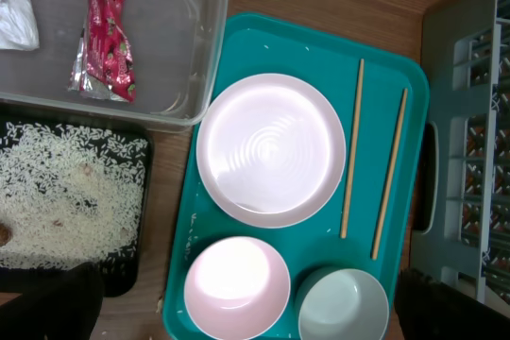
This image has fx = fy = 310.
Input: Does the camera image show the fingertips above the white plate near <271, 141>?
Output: no
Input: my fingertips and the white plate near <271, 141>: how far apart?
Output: 30.0cm
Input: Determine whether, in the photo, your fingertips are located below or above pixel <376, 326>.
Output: above
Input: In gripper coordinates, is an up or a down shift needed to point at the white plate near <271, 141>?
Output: down
